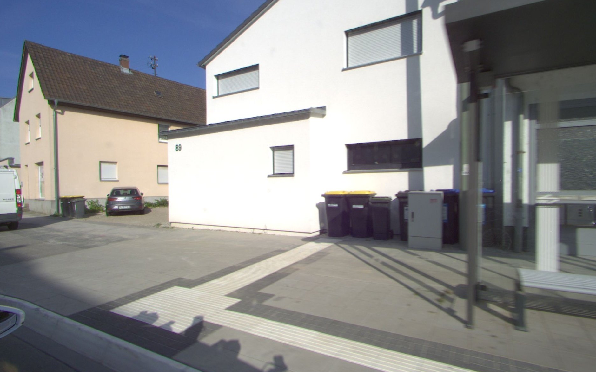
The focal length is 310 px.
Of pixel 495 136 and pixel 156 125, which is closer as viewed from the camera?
pixel 495 136

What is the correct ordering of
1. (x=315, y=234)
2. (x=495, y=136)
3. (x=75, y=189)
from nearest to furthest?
(x=495, y=136), (x=315, y=234), (x=75, y=189)

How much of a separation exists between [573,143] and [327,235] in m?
5.02

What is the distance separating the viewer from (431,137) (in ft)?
23.1

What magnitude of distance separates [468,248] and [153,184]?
20445 mm

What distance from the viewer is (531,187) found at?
211 inches

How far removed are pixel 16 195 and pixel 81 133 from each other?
313 inches

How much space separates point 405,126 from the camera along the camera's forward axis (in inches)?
289

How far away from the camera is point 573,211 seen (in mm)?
5006

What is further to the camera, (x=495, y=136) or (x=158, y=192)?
(x=158, y=192)

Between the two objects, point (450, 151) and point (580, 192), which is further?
point (450, 151)

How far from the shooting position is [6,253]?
24.7 ft

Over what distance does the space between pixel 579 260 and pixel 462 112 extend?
10.9 ft

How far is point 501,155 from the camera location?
6347 mm

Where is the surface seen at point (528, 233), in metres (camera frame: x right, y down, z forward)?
(3.97, 0.79, 5.31)

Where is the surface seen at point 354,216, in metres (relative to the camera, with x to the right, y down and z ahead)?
(1.32, 0.69, 7.30)

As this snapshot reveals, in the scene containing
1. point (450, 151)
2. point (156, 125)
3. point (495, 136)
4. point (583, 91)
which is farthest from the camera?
point (156, 125)

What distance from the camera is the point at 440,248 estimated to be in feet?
18.8

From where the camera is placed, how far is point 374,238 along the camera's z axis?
7.22m

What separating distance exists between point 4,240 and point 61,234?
1.36m

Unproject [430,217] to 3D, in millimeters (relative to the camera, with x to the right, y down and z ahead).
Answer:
(2507, 575, 5831)

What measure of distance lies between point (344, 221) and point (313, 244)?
45.0 inches

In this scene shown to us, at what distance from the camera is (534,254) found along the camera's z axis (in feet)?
17.3
